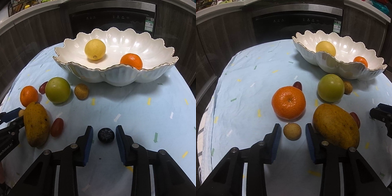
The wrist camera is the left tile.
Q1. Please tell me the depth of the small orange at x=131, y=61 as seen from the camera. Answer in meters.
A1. It's 0.150 m away.

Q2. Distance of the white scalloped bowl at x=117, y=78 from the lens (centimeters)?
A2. Its depth is about 11.5 cm.

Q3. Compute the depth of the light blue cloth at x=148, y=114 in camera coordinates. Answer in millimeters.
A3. It's 127 mm away.

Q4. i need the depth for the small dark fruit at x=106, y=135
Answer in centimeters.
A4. It's 10.8 cm away.

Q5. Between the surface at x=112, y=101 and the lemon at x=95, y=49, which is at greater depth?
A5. That would be the lemon at x=95, y=49.

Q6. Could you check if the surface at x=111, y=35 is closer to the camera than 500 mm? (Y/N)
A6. Y.

